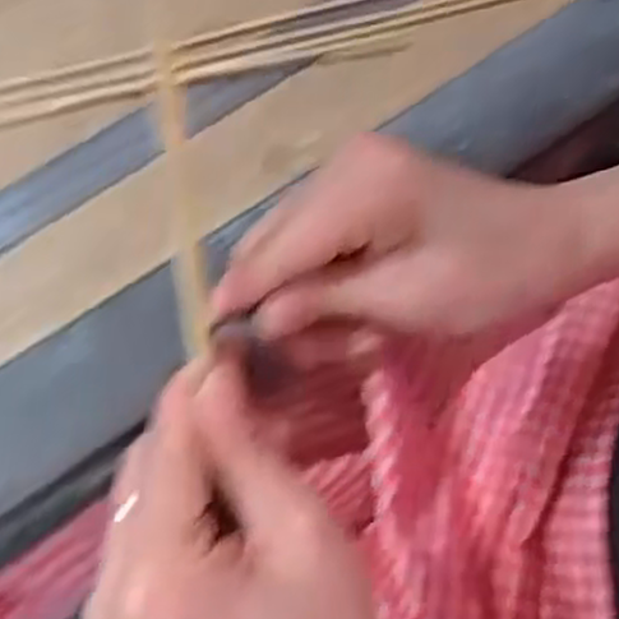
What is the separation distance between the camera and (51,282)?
43.4 centimetres

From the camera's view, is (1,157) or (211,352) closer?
(211,352)

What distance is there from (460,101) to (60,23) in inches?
7.99

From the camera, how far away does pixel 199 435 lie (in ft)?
0.991

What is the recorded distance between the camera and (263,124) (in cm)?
45.8

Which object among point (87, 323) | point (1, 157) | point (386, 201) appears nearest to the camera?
point (386, 201)

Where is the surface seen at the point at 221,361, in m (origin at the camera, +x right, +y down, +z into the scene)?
(-0.027, 0.016, 0.311)

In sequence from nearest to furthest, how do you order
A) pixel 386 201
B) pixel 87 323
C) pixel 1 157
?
1. pixel 386 201
2. pixel 87 323
3. pixel 1 157

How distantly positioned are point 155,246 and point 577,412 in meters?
0.203

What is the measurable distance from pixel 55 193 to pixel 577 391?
252mm

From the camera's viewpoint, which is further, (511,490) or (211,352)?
(511,490)

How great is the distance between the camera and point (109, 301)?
427mm

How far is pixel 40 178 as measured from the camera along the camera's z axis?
1.503 ft

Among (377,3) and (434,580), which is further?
(377,3)

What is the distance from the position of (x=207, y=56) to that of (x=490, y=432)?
0.755 ft

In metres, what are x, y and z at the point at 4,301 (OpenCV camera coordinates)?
(-0.128, -0.004, 0.434)

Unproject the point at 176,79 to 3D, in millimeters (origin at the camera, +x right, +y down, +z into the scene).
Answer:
(-62, -109, 472)

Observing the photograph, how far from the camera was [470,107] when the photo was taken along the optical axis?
0.447 metres

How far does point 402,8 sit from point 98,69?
5.89 inches

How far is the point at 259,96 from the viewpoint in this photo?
0.463m

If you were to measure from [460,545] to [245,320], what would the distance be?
0.619ft

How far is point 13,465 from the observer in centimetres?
40.7

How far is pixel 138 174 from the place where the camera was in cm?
44.8
